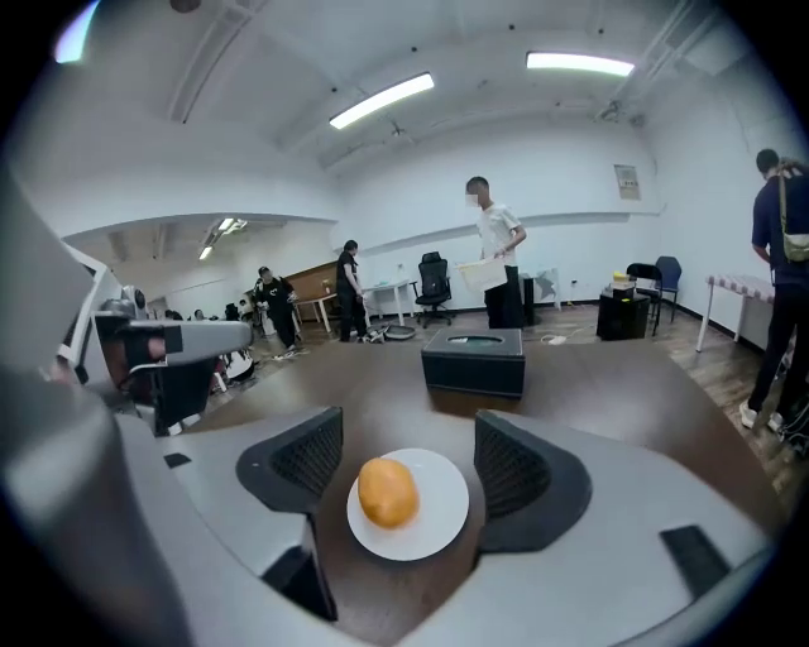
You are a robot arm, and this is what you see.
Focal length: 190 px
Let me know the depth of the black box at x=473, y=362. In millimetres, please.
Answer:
363 millimetres
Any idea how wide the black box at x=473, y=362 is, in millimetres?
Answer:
138 millimetres
